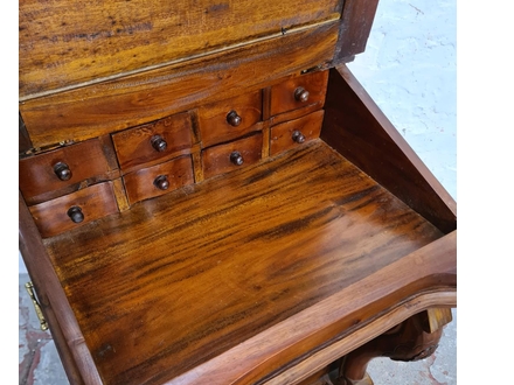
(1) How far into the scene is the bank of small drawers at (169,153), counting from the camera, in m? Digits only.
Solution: 0.931
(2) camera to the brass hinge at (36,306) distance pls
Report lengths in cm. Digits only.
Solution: 86.6
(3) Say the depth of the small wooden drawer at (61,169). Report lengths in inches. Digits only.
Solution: 33.9
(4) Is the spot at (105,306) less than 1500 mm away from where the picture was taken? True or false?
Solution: True
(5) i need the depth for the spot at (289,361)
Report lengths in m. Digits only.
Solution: 0.780
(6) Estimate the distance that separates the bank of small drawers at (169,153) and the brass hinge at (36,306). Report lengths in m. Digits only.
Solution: 0.256
